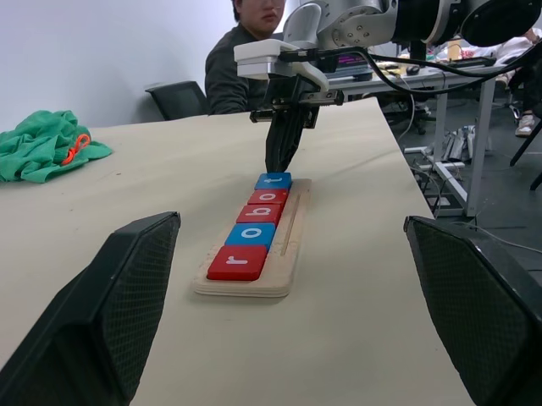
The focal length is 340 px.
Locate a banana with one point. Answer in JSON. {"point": null}
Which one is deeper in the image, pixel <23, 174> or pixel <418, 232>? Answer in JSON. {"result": "pixel <23, 174>"}
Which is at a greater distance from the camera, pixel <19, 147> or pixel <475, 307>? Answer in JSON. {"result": "pixel <19, 147>"}
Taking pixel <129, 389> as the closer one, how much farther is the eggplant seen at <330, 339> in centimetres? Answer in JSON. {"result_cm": null}
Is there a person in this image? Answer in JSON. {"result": true}
